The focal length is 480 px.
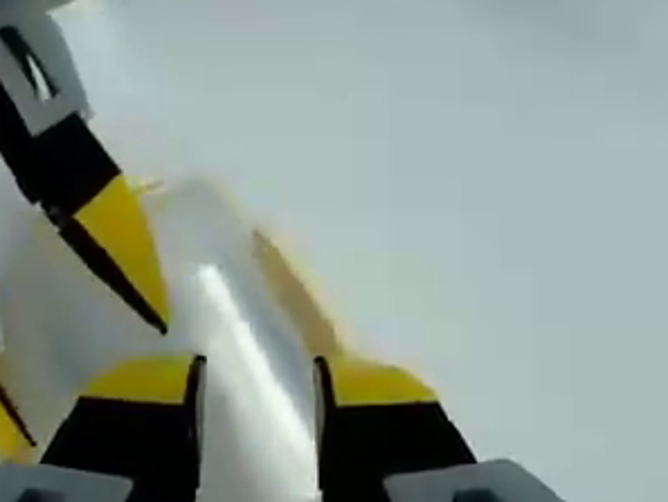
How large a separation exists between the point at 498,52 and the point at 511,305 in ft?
0.744

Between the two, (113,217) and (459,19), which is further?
(459,19)

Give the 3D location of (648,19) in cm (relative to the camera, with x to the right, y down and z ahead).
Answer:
(37.4, -22.9, 40.9)

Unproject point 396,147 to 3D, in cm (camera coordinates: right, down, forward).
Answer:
(4.1, -6.5, 29.8)

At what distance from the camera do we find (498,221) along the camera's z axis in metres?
0.268

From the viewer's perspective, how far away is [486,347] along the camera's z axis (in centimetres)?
22.7

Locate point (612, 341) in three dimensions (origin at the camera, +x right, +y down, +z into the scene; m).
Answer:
(0.152, 0.056, 0.225)

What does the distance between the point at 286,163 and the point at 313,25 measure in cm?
16.4

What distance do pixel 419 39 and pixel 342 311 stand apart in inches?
9.84

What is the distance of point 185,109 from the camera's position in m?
0.317

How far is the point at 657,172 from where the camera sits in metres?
0.288

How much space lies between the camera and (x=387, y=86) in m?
0.331

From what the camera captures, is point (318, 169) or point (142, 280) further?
point (318, 169)

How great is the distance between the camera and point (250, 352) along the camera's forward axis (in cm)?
22.5

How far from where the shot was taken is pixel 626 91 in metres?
0.335

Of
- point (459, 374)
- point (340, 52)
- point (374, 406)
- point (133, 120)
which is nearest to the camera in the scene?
point (374, 406)

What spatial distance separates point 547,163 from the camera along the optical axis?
0.291m

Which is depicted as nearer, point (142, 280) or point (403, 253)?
point (142, 280)

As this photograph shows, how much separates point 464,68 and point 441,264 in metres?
0.178

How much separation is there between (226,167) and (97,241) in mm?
173

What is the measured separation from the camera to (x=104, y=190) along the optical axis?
12.2cm

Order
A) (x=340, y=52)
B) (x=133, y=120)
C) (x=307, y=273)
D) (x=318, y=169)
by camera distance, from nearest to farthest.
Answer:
(x=307, y=273), (x=318, y=169), (x=133, y=120), (x=340, y=52)

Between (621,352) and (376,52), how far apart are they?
11.08 inches
